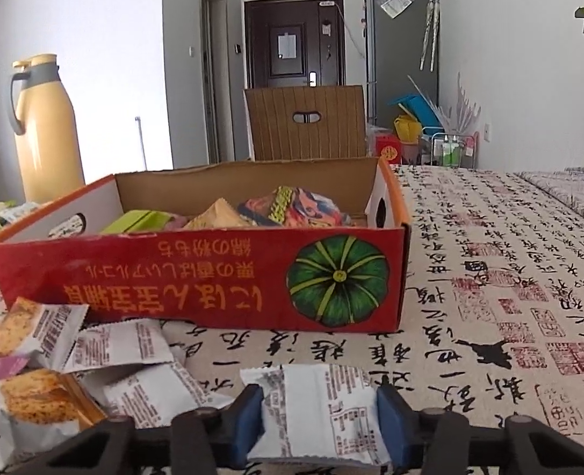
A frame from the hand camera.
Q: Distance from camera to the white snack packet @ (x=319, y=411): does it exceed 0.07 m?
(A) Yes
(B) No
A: A
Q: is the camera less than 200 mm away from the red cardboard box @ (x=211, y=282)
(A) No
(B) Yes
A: A
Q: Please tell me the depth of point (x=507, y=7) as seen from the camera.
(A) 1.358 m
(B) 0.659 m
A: A
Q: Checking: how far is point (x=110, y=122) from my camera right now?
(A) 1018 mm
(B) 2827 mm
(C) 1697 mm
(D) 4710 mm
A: B
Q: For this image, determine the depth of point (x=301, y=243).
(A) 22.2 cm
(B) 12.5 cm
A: A
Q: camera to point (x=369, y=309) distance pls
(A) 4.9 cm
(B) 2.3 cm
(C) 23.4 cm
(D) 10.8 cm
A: C
